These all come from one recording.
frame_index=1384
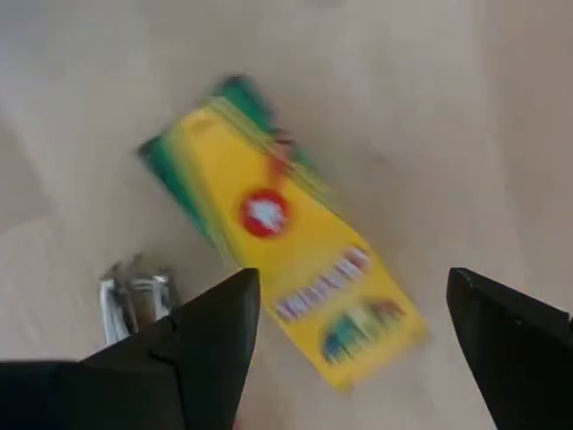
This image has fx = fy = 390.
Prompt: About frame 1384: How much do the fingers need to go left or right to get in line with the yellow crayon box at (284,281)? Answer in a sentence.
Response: The arm's lateral step to align the jaws with the yellow crayon box at (284,281) is 2.0 cm left.

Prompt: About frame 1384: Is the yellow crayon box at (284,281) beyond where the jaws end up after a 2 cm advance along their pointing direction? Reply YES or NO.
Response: NO

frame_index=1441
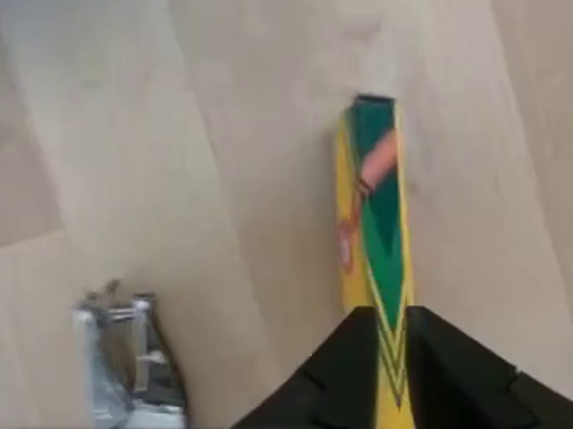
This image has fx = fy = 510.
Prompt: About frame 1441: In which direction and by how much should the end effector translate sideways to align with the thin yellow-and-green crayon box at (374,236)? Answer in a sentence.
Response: Compared with the fingertips, the thin yellow-and-green crayon box at (374,236) sits off to the side by 0.3 cm left.

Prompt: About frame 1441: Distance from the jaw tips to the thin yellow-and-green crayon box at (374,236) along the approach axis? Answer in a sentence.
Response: Along the gripper's pointing direction, the thin yellow-and-green crayon box at (374,236) lies ahead of the fingertips by 1.0 cm.

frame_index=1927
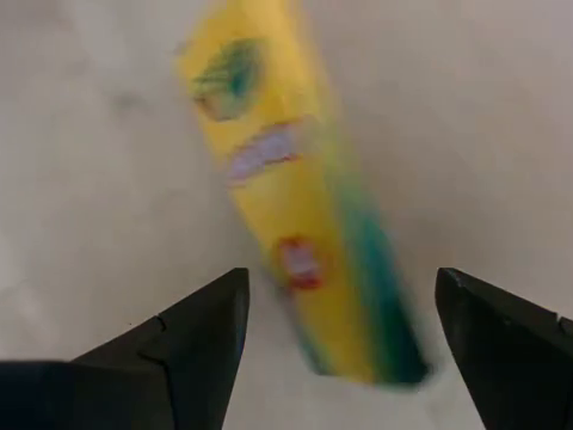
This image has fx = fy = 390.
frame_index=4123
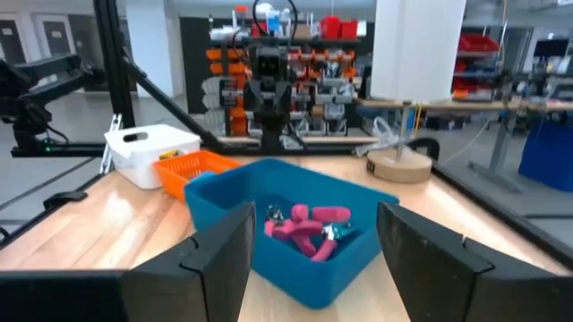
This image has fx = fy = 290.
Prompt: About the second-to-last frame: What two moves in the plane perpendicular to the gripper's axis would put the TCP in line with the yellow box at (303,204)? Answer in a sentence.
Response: Aligning the claw with the yellow box at (303,204) in the gripper's own frame takes 1.1 cm left and 2.7 cm up.

